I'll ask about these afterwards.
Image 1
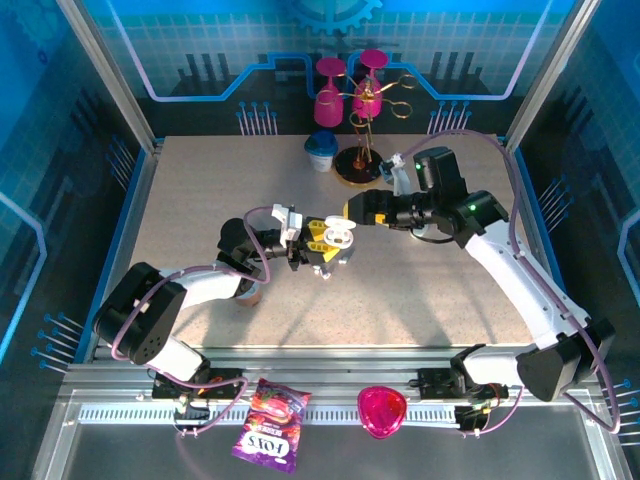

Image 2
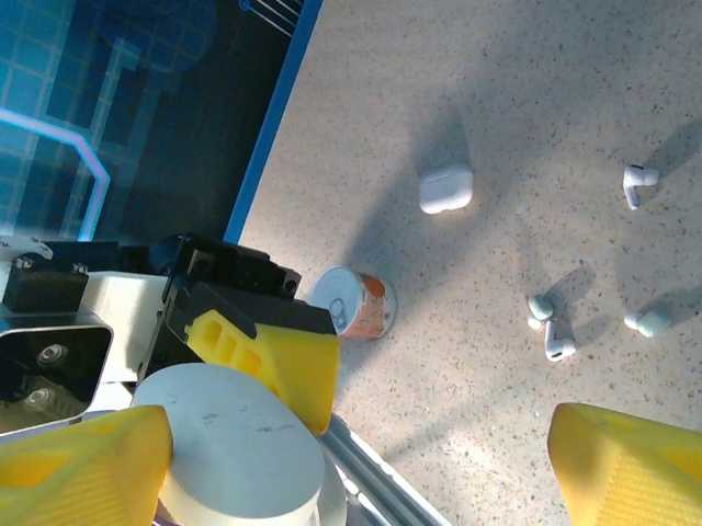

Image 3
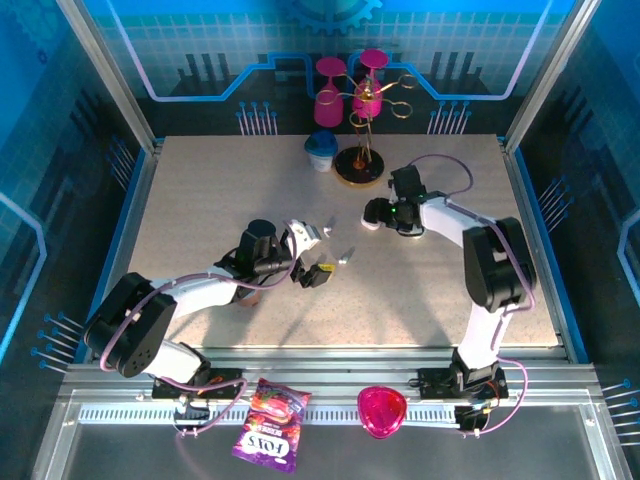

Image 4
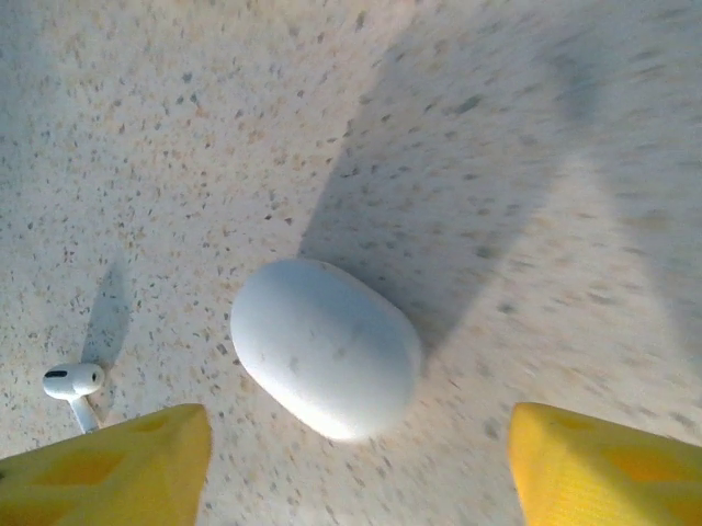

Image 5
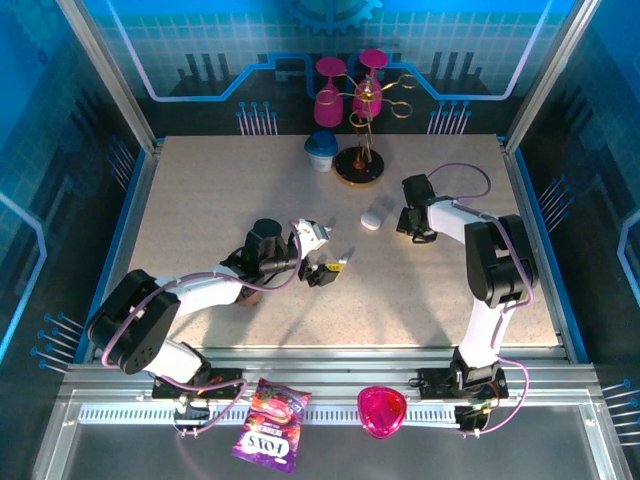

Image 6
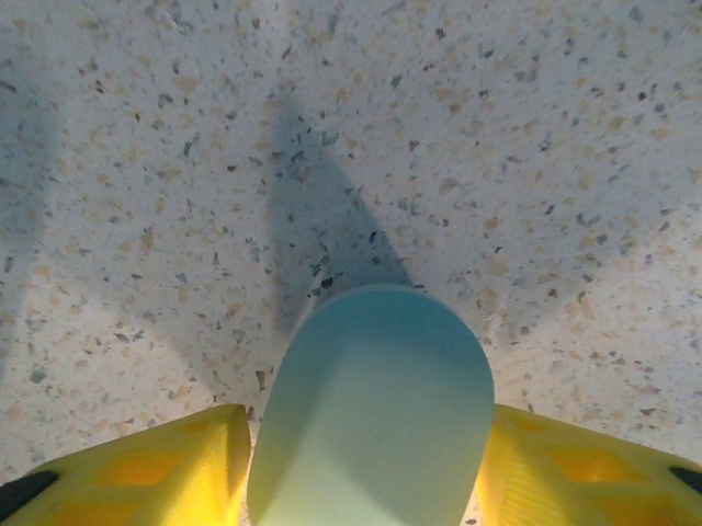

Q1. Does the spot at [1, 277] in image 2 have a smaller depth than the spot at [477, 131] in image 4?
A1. No.

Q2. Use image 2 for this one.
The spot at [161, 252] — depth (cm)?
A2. 19.4

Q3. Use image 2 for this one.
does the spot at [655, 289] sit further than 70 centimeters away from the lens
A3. No.

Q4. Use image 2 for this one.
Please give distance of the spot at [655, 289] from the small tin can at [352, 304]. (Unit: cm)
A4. 25.0

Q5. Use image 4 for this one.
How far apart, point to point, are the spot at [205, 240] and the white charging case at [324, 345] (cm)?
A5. 7.4

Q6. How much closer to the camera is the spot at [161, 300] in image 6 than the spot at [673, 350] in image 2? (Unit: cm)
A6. 18.7

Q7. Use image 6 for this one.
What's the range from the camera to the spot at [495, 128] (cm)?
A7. 9.9

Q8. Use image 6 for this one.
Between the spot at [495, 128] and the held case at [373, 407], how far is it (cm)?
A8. 6.9

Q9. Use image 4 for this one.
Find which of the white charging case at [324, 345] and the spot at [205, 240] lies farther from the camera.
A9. spot at [205, 240]

